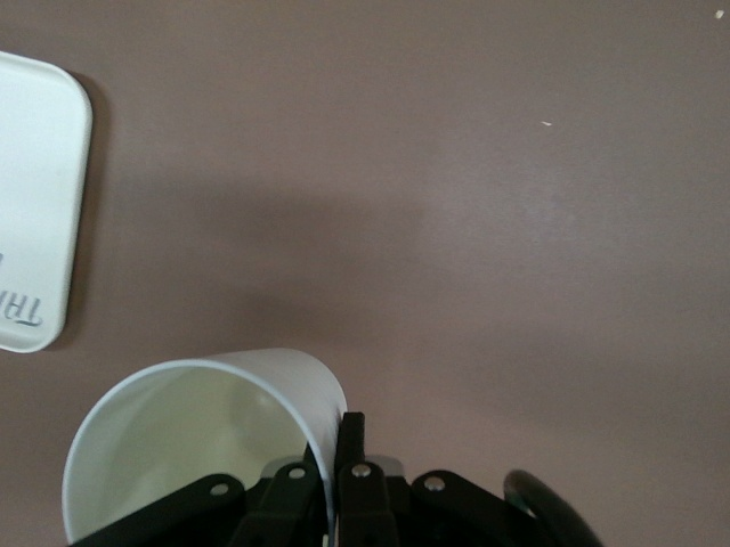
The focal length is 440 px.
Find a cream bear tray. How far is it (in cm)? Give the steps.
Position in the image: (34, 218)
Edges: (46, 63), (46, 345)
Apparent size = 345 - 63 = 282 px
True size ≈ 21.2 cm
Depth = focal length * true size / apparent size = 440 * 21.2 / 282 = 33.1 cm
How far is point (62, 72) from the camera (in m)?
0.31
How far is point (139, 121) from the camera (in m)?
0.32
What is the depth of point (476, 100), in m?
0.31
